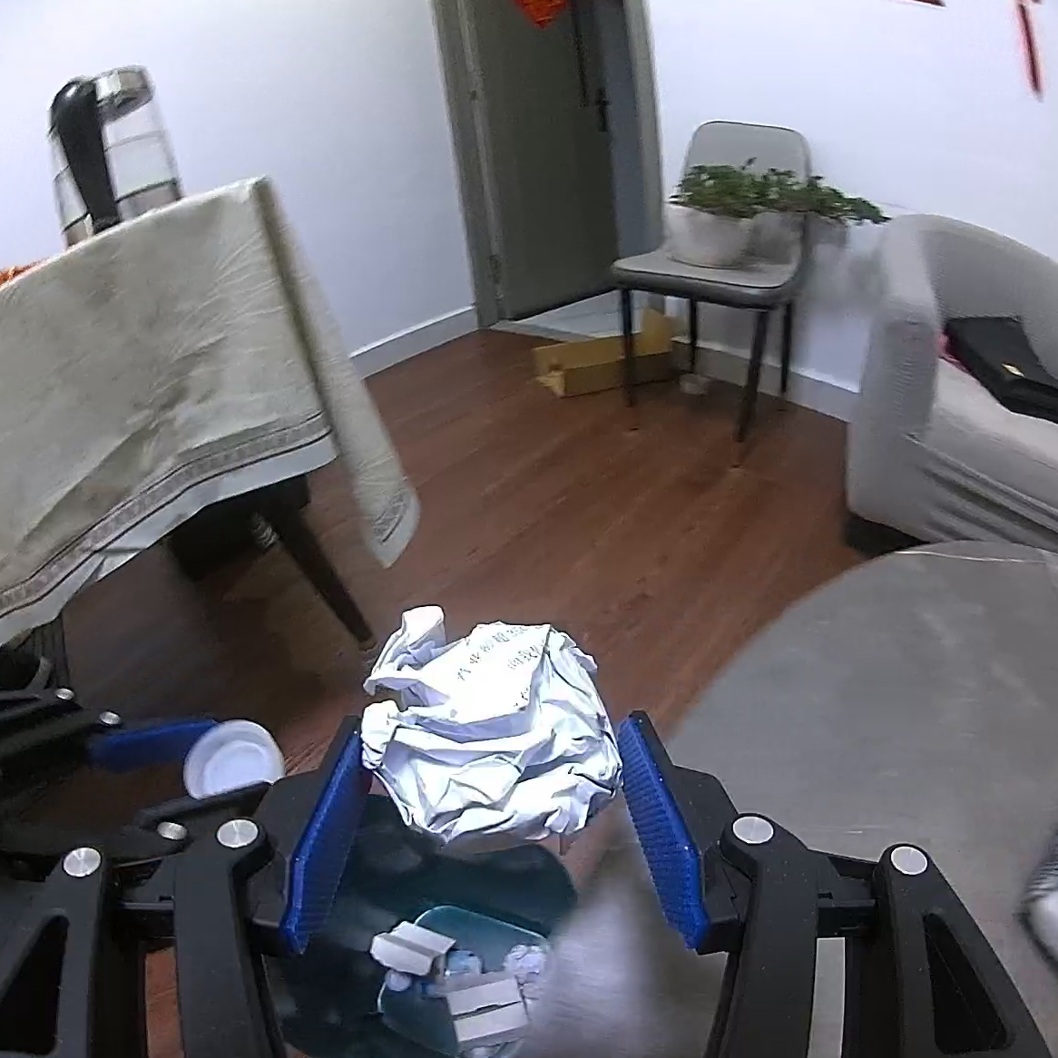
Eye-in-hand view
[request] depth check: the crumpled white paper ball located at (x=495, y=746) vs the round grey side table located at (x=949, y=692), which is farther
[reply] The round grey side table
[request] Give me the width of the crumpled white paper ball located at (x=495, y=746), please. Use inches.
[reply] 2.1 inches
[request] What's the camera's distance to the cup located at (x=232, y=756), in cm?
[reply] 21.0 centimeters
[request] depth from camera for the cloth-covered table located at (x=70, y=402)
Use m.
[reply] 0.342 meters
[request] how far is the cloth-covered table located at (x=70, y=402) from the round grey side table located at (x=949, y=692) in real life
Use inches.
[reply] 23.2 inches
